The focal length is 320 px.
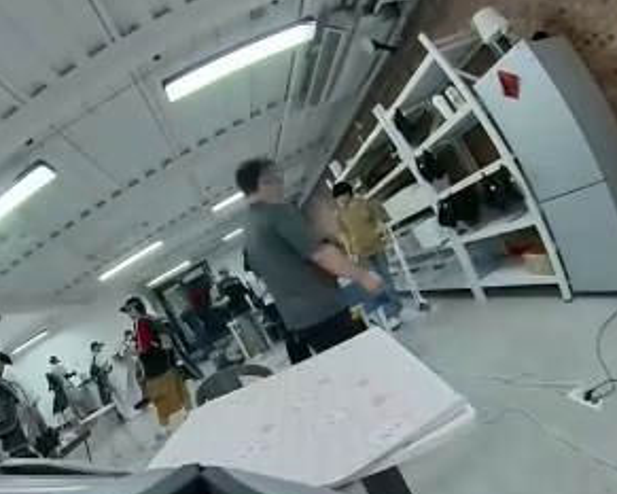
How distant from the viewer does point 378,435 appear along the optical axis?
1.516ft

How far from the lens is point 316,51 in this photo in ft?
9.290

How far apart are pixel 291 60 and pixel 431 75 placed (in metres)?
1.368

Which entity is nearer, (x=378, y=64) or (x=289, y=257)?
(x=289, y=257)

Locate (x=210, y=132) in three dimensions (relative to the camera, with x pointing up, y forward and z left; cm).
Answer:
(132.1, 350.6, 102.9)

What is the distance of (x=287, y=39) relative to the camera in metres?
2.231

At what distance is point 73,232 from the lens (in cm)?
320.8

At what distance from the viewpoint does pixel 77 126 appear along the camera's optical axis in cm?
209.5

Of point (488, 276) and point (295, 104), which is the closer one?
point (488, 276)

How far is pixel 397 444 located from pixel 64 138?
289.0 centimetres

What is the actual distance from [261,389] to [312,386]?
0.257 meters

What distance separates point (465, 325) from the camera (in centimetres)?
264.4

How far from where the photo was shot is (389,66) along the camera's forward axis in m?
3.475

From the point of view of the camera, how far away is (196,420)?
0.904 metres

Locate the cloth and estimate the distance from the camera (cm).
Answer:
(338, 408), 62.5 cm

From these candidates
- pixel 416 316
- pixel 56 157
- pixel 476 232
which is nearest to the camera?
pixel 56 157

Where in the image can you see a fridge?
(571, 162)

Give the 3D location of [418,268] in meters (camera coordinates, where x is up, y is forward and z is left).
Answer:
(-0.210, 3.685, -1.220)

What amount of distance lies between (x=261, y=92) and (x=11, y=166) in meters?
2.550
